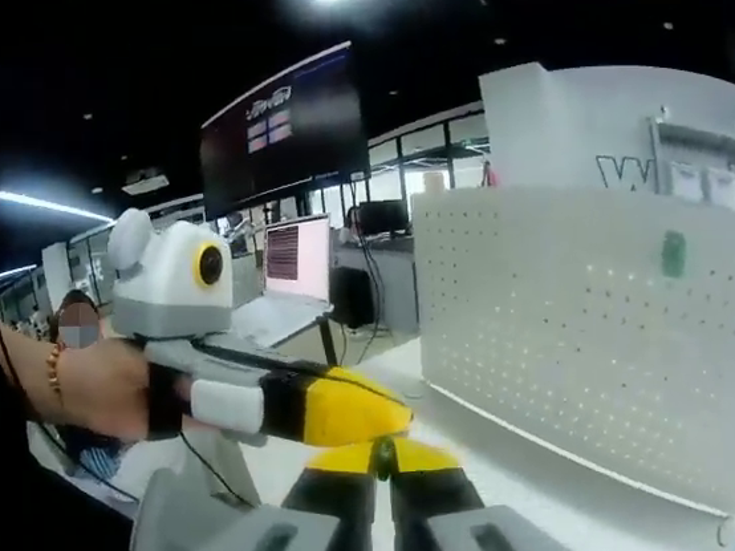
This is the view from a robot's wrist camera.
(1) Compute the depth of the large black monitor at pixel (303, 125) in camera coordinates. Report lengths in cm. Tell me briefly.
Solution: Maybe 51.7 cm.
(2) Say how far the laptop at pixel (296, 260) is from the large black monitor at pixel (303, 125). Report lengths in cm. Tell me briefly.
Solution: About 38.1 cm.
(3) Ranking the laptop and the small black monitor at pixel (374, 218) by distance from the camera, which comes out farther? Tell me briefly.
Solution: The small black monitor, I'd say.
